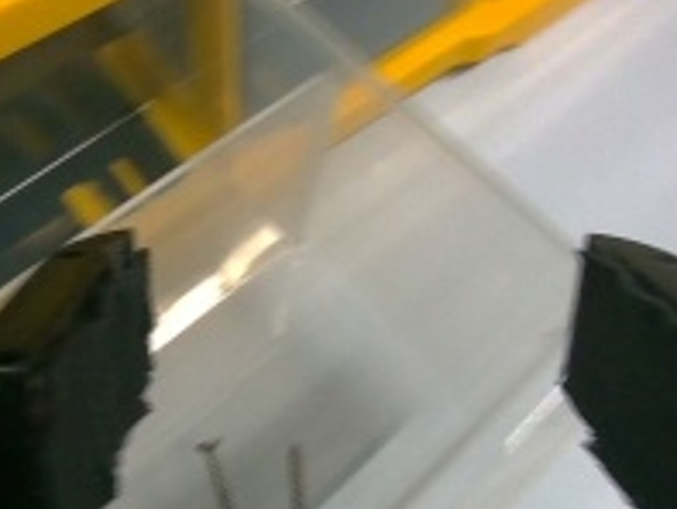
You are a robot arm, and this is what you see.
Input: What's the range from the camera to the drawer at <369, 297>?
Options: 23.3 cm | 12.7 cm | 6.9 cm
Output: 23.3 cm
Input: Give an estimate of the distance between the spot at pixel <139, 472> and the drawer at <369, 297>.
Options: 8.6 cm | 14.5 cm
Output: 8.6 cm
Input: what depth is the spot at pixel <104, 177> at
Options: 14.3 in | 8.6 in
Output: 8.6 in
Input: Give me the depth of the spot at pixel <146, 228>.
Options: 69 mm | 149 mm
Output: 149 mm
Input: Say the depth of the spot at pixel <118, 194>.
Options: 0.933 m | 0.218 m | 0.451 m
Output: 0.218 m
